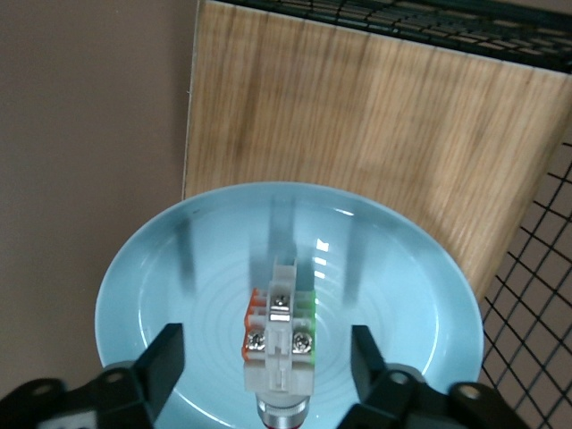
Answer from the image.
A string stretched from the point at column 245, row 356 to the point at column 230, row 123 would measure ninety-seven millimetres.
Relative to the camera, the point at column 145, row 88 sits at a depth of two hundred ninety-one millimetres.
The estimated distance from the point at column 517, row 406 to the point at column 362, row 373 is three hundred eighty-one millimetres.
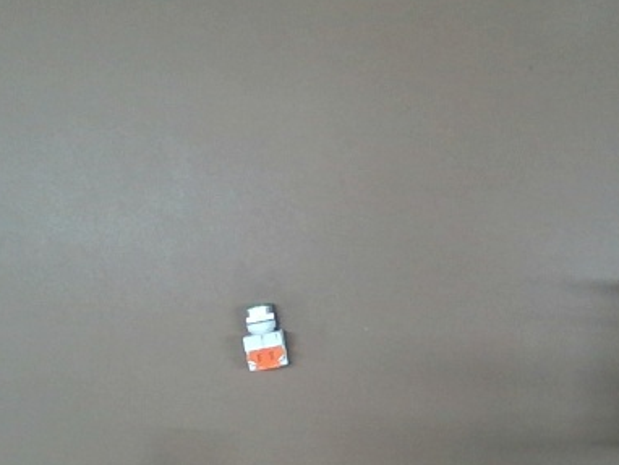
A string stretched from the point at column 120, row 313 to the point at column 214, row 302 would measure ninety-three millimetres.
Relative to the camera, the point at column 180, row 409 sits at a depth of six hundred twenty-five millimetres.
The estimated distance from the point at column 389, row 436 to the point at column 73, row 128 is four hundred thirty-seven millimetres.
